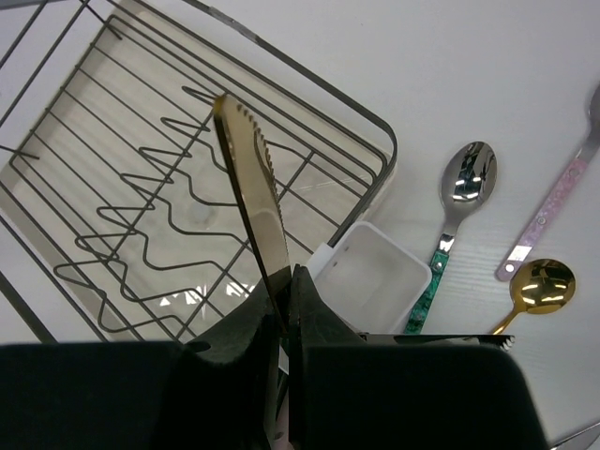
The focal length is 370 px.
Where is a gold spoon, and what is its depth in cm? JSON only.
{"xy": [542, 281], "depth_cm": 28.2}
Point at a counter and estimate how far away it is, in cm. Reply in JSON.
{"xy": [450, 67], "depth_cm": 34.5}
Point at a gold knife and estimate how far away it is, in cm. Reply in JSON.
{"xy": [250, 196], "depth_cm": 8.3}
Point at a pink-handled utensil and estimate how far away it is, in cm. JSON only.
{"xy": [547, 213], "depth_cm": 30.0}
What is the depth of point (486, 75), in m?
0.335
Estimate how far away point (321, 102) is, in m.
0.370
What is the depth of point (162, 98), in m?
0.387
